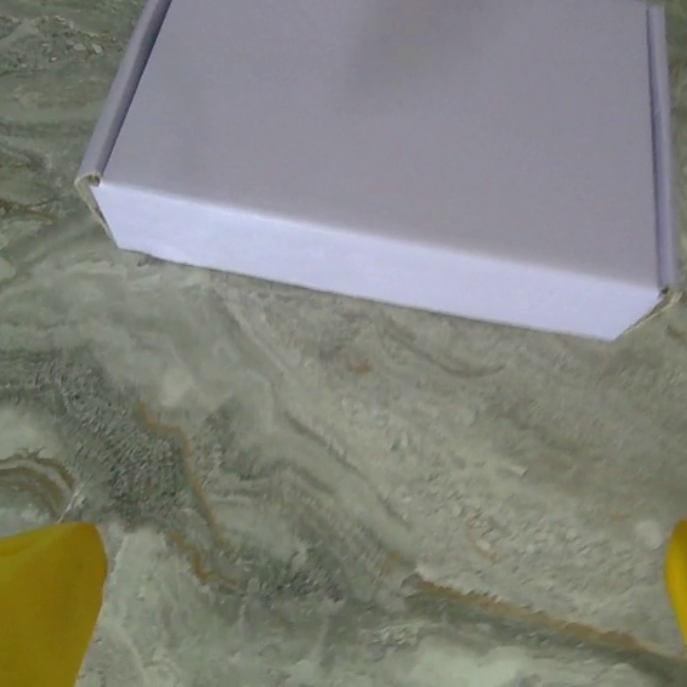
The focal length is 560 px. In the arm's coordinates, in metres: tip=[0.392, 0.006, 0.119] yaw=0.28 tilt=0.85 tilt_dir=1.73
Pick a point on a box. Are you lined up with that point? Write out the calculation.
Box: pixel (461, 158)
Spot straight below the gripper: (342, 568)
Gap right in the picture ≈ 0.036 m
Gap up in the picture ≈ 0.134 m
Picture right, in the arm's axes = (cos(yaw), sin(yaw)) = (cos(0.28), sin(0.28)) = (0.961, 0.276)
Picture up, in the arm's axes = (-sin(yaw), cos(yaw)) = (-0.276, 0.961)
Move = gap right × picture right + gap up × picture up = 0.036 × (0.961, 0.276) + 0.134 × (-0.276, 0.961) = (-0.002, 0.139) m
Target = tip + move = (0.392, 0.006) + (-0.002, 0.139) = (0.390, 0.145) m
Distance to move = √((-0.002)² + 0.139²) = 0.139 m
Lined up (within 0.02 m)? 0.139 ≥ 0.02, so no
